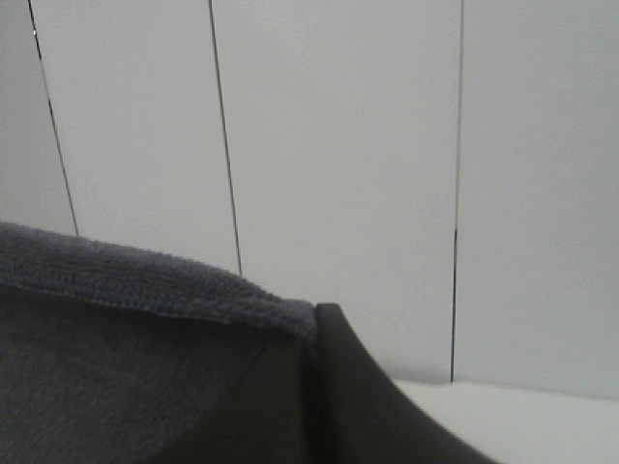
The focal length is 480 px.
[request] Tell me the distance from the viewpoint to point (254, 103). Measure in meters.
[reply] The depth is 0.806 m.
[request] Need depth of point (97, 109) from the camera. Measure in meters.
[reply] 0.904 m or so.
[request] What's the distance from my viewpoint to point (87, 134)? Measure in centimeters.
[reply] Approximately 92.8 cm.
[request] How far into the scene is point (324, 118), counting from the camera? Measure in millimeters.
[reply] 776 mm, roughly.
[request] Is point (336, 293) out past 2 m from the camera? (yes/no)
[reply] no
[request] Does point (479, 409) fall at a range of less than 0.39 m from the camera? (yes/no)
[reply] no
